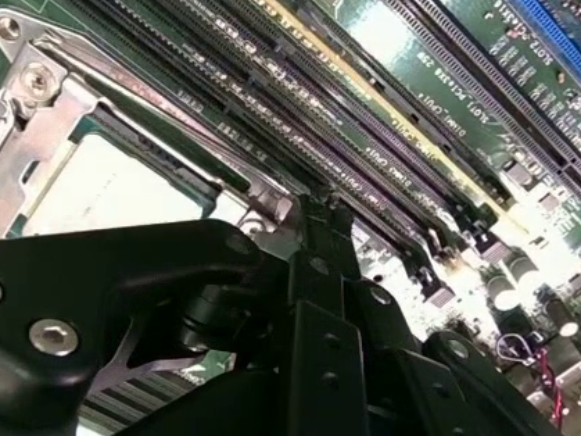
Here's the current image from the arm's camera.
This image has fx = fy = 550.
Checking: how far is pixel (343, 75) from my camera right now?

5.7 inches

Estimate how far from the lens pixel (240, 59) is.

5.5 inches

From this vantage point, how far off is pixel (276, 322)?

4.1 inches

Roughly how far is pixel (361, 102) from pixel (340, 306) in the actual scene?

2.4 inches

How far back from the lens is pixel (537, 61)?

5.8 inches

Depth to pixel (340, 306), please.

4.5 inches

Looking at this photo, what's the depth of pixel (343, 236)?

5.8 inches

